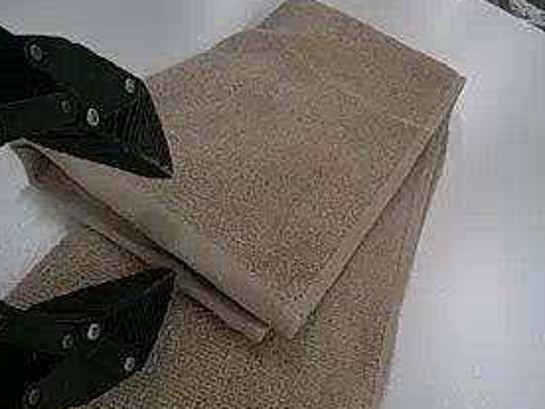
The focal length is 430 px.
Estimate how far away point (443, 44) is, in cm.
49.5
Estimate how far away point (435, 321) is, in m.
0.254
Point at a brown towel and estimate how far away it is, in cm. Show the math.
Location: (305, 109)
Opposite edges: (165, 71), (373, 222)
Size in pixels = √((373 - 165)² + (222 - 71)²) = 257 px
Actual size ≈ 16.8 cm
Distance = focal length × actual size / size in pixels = 430 × 16.8 / 257 = 28.1 cm
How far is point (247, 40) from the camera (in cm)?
32.7
